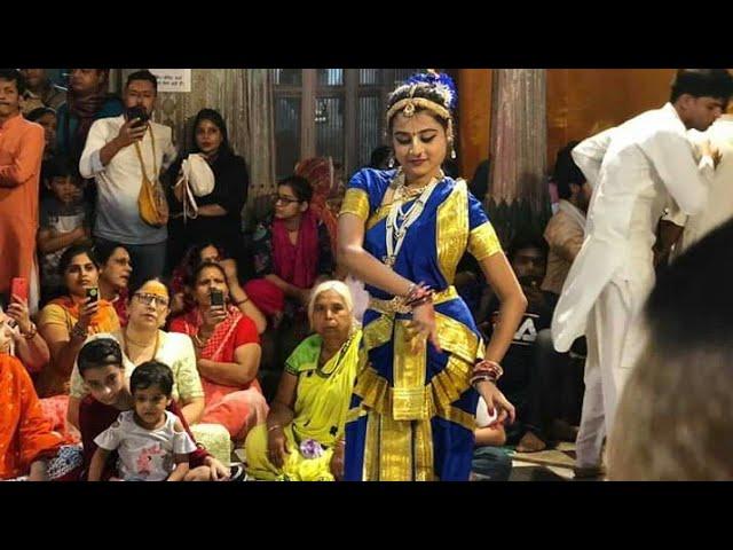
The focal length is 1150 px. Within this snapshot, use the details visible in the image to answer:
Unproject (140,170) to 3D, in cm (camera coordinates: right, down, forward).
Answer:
(-73, -34, 371)

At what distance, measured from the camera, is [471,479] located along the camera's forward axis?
3152 mm

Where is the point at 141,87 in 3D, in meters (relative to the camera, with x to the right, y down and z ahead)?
(-0.71, -0.59, 3.62)

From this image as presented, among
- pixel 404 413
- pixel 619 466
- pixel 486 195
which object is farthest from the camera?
pixel 486 195

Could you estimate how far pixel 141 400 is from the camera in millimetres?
3496

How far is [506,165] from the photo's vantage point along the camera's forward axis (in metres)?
3.56

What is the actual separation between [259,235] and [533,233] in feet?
2.81

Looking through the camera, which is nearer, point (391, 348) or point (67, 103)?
point (391, 348)

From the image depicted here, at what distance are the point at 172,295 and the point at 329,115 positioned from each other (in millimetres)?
763

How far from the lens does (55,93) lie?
364cm

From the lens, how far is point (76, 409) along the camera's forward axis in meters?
3.59

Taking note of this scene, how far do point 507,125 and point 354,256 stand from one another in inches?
37.4

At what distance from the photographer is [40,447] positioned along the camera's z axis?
3.56 meters

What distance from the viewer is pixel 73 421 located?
11.8 ft

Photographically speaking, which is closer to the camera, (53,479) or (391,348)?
(391,348)

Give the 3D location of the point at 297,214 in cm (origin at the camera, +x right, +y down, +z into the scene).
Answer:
(-22, -19, 362)

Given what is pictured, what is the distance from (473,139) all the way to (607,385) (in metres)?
0.84

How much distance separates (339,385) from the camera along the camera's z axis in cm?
348

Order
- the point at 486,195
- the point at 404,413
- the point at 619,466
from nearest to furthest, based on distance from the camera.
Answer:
the point at 619,466 < the point at 404,413 < the point at 486,195

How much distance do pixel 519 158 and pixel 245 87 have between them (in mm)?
883

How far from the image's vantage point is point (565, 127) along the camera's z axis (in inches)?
140

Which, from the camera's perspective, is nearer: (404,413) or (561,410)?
(404,413)

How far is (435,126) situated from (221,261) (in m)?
1.02
